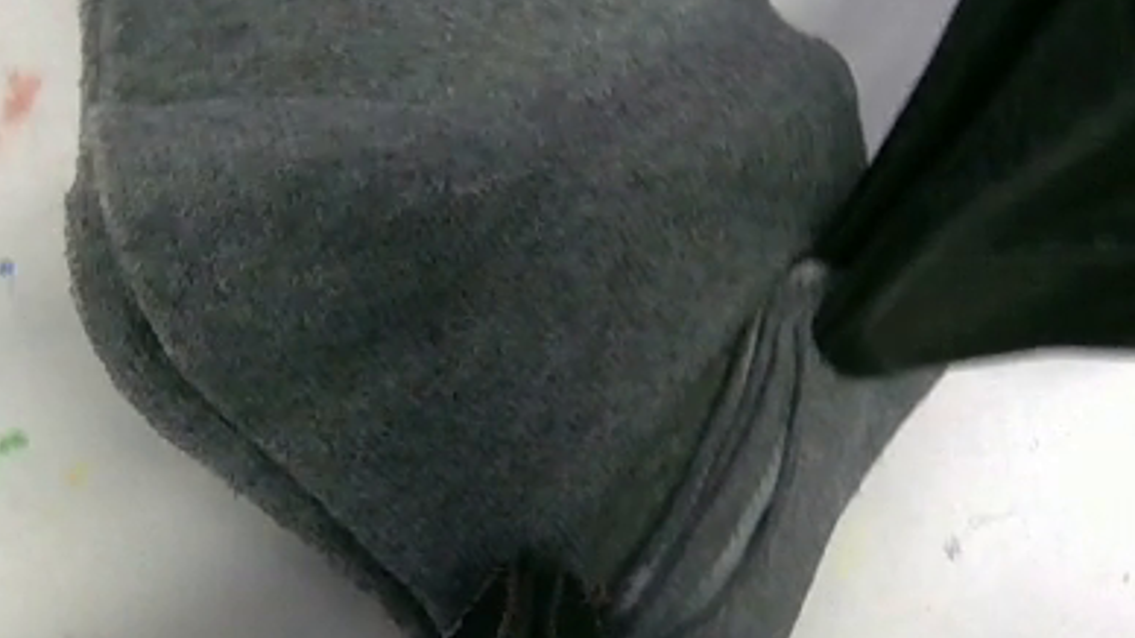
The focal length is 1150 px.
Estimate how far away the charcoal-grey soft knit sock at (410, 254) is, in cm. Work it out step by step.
Physical span ~ 9.7 cm
Edge pixels: (71, 256), (802, 252)
Span in the image = sqrt((802 - 71)**2 + (256 - 252)**2) = 731 px
Distance from the camera = focal length * physical span / span in the image = 1150 * 9.7 / 731 = 15.3 cm
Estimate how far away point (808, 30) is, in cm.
17.2
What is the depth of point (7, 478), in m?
0.125
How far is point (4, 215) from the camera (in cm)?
12.4
